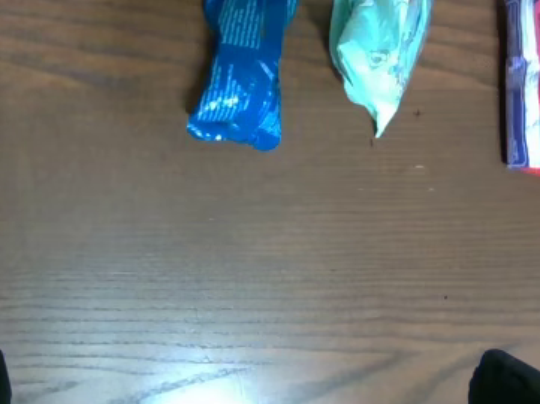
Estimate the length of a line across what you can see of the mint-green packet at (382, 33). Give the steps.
Actual size ≈ 5.8 cm
Edges: (330, 25), (423, 40)
Size in the image = √((423 − 330)² + (40 − 25)²) = 94 px
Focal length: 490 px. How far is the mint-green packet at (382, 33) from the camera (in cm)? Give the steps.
Distance from the camera = focal length × actual size ÷ size in the image = 490 × 5.8 ÷ 94 = 30.2 cm
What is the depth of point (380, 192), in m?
0.325
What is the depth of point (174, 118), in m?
0.304
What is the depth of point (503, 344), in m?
0.343
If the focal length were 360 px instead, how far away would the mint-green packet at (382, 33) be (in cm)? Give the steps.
Distance from the camera = focal length × actual size ÷ size in the image = 360 × 5.8 ÷ 94 = 22.2 cm
